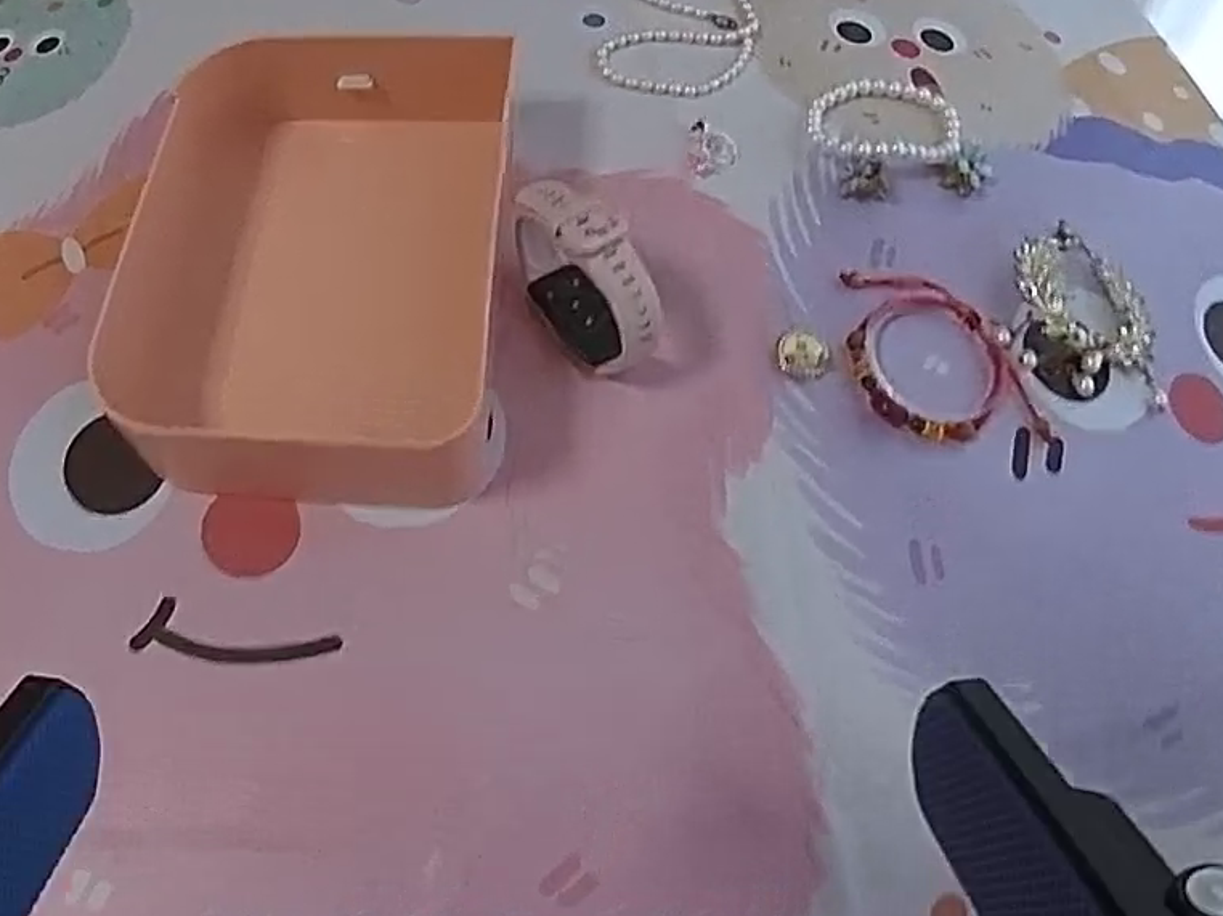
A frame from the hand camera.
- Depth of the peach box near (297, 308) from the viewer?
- 35.9cm
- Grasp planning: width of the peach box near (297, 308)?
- 13.6cm
